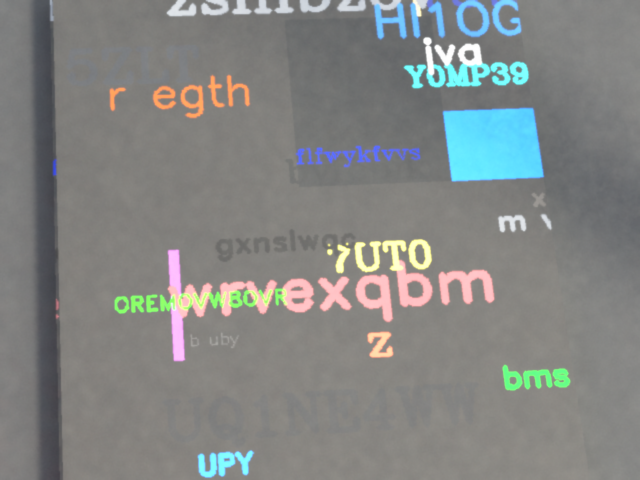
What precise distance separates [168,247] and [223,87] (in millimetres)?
60

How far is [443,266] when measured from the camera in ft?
1.563

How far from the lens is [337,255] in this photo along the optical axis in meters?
0.475

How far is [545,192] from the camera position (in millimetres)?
490

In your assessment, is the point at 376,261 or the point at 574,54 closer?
the point at 376,261

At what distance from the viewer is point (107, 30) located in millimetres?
498

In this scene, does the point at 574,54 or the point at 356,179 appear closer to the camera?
the point at 356,179

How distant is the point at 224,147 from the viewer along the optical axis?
1.593 ft

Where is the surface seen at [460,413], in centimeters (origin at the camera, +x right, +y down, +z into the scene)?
(4.3, 5.3, 45.9)

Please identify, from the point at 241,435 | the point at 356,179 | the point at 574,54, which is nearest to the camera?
the point at 241,435

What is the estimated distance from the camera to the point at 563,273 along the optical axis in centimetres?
48.9

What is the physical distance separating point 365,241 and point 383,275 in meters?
0.013

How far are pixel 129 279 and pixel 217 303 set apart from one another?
0.028 meters

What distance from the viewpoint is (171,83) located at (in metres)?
0.493

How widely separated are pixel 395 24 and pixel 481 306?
0.104m

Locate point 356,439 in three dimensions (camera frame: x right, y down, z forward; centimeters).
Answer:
(1.1, 6.0, 45.3)

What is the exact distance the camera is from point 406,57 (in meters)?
0.504

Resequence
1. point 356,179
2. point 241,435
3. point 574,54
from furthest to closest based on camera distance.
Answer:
point 574,54
point 356,179
point 241,435

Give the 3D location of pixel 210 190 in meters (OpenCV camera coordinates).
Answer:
(-0.035, -0.016, 0.479)

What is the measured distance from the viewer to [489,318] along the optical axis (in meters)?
0.471

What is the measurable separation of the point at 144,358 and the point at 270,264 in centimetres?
5.0
